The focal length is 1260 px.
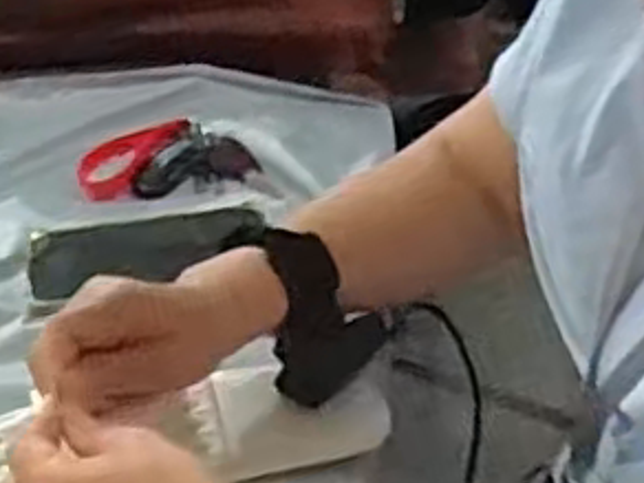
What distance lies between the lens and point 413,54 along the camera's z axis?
124.7cm

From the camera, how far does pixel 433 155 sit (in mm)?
733

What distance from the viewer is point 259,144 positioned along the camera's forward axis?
2.952 ft

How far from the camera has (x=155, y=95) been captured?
3.071 ft

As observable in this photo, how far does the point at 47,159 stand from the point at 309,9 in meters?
0.228

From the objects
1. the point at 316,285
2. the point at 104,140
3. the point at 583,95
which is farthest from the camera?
the point at 104,140

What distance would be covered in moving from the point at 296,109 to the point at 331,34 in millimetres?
65

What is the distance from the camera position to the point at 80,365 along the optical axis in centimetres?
60.3

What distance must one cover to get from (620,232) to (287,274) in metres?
0.180

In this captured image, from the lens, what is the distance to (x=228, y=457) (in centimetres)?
65.8

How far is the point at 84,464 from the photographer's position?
54.1cm

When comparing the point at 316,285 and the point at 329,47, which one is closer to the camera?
the point at 316,285

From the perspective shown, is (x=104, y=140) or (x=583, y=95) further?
(x=104, y=140)

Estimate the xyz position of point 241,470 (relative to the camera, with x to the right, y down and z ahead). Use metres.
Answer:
(-0.042, 0.118, 0.656)

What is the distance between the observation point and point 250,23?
3.161ft

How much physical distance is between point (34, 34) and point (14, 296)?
28.8 cm

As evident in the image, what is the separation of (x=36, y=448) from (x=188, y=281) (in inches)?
4.73

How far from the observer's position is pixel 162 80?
0.955m

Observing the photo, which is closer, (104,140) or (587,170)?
(587,170)

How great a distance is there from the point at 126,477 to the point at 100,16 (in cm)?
52.6

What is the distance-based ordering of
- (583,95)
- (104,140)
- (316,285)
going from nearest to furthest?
1. (583,95)
2. (316,285)
3. (104,140)

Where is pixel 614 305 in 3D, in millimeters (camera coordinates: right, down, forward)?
(136, 29, 616)

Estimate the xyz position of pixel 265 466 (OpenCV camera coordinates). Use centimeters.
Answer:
(-3.0, 11.7, 66.2)
